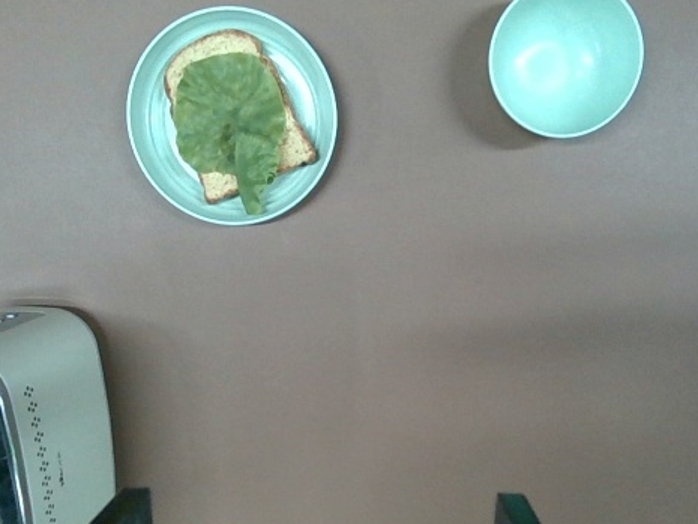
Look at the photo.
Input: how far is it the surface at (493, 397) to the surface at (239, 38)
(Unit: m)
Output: 0.438m.
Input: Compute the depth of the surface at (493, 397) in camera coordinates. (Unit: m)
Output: 0.611m.
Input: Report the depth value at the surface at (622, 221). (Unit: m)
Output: 0.587m.
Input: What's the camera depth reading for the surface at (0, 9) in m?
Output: 0.580m.
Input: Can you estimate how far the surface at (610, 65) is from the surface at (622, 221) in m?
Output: 0.151m.
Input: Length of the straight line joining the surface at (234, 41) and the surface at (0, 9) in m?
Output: 0.232m.
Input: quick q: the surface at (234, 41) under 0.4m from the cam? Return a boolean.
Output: False
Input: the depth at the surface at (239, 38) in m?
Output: 0.558m.
